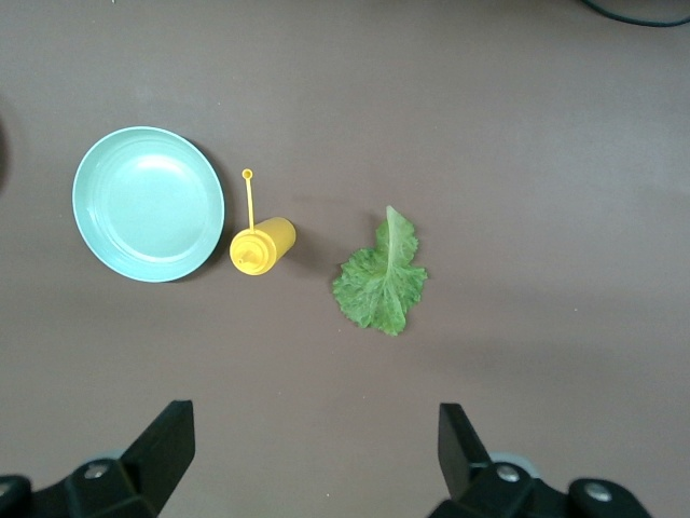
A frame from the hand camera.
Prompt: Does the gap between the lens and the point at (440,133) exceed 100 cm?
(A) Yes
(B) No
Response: B

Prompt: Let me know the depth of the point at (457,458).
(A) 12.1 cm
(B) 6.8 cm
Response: A

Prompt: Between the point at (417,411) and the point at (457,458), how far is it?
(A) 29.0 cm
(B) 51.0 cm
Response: B

